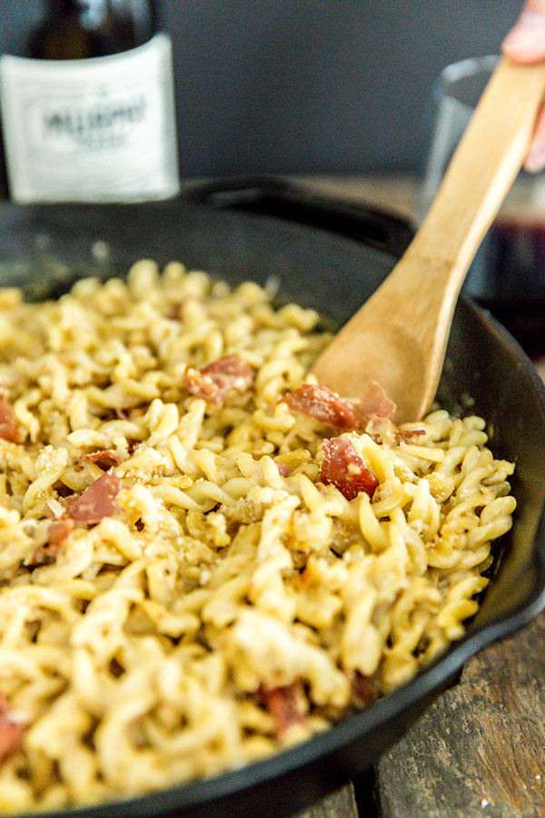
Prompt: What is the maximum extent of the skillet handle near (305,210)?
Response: about 9.8 centimetres

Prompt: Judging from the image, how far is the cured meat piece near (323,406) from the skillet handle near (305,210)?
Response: about 12.3 centimetres

